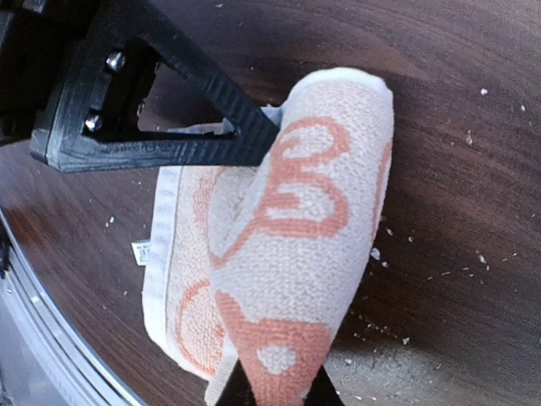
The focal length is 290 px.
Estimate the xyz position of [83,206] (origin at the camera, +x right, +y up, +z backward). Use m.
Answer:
(-0.153, -0.004, -0.195)

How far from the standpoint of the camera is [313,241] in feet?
0.233

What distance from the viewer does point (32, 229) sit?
9.37 inches

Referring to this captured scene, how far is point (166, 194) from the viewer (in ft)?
0.408

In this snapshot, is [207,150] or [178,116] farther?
[178,116]

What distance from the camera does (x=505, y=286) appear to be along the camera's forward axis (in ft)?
0.312

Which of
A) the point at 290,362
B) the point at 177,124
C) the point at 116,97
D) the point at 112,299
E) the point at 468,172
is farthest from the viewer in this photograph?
the point at 112,299

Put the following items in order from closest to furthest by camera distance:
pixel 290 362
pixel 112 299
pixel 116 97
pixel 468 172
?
pixel 290 362 < pixel 116 97 < pixel 468 172 < pixel 112 299

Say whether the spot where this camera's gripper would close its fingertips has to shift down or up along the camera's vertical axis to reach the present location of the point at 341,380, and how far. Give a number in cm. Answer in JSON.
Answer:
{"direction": "down", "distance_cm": 3.4}

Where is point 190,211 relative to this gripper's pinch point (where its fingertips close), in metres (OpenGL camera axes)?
(-0.037, 0.050, -0.026)

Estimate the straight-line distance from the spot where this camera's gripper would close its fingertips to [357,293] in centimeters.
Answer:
4.7

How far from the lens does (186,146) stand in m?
0.093

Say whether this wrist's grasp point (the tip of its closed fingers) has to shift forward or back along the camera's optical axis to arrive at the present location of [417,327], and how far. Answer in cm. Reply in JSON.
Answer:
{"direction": "forward", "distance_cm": 1.7}

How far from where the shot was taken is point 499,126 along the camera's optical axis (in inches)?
3.86

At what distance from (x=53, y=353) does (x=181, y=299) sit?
0.271 meters

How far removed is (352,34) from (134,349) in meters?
0.241

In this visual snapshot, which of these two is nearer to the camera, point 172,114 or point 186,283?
point 186,283

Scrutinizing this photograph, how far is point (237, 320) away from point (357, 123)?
0.067m

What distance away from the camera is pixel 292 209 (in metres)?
0.075

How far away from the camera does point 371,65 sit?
0.120 meters

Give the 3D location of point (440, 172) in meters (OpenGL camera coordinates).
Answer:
(0.071, 0.012, -0.109)

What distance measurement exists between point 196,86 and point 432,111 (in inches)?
3.88

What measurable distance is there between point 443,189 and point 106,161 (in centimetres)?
13.0

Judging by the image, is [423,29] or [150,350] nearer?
[423,29]

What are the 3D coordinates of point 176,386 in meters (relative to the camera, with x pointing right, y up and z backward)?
(-0.066, -0.125, -0.157)

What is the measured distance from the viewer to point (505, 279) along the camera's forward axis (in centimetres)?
9.5

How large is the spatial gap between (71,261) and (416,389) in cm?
26.6
